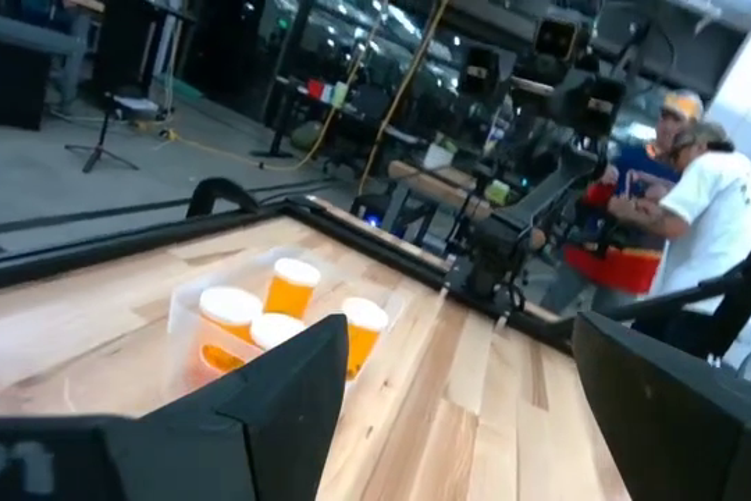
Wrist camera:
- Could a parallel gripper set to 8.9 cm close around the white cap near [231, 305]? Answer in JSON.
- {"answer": true}
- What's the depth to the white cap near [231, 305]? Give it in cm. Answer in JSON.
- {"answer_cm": 33.5}
